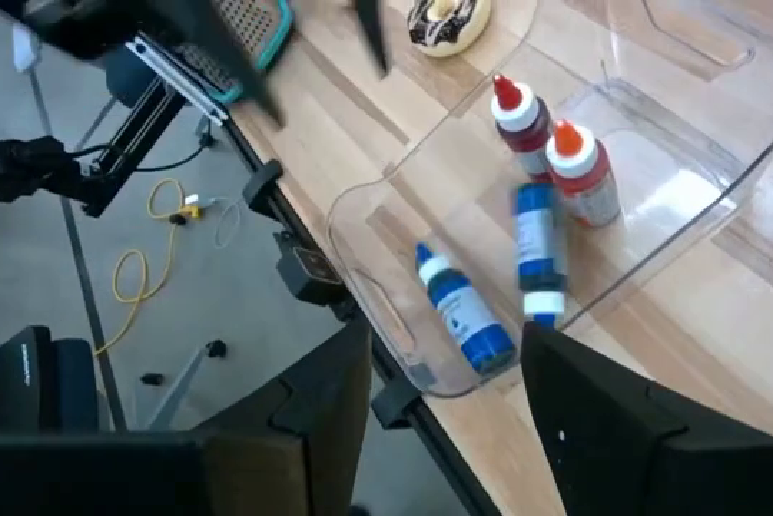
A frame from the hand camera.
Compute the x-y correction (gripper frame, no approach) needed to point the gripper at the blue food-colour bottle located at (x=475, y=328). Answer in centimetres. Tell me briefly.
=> Move the gripper 4.0 cm right and 10.8 cm down.
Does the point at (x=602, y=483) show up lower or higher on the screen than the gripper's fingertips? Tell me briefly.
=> In the photo, the point at (x=602, y=483) appears lower than the gripper's fingertips.
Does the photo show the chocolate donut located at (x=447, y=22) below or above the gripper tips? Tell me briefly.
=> The chocolate donut located at (x=447, y=22) appears above the gripper tips in the photo.
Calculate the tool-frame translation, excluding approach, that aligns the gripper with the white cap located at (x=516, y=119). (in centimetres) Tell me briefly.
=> Move the gripper 5.8 cm right and 3.6 cm up.
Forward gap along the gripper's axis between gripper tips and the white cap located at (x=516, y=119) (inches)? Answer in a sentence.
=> Measured along the approach axis, the fingertips are short of the white cap located at (x=516, y=119) by 8.1 in.
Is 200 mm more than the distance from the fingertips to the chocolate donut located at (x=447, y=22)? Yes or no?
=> No
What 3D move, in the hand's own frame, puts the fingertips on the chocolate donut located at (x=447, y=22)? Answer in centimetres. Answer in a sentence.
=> Move the gripper 2.8 cm right, 11.1 cm up and 38.8 cm forward.
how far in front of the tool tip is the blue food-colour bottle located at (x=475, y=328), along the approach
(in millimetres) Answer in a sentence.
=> The gripper's remaining advance to be level with the blue food-colour bottle located at (x=475, y=328) is 200 mm.
